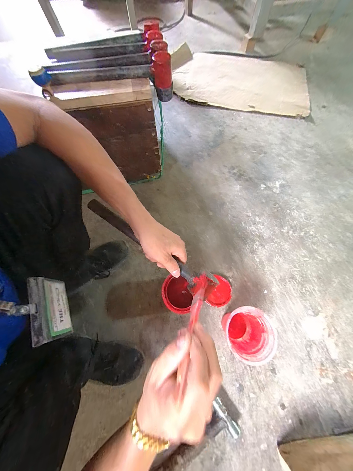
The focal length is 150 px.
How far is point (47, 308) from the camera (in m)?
0.254
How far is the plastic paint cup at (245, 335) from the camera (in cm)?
40.8
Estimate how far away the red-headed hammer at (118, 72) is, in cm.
39.1
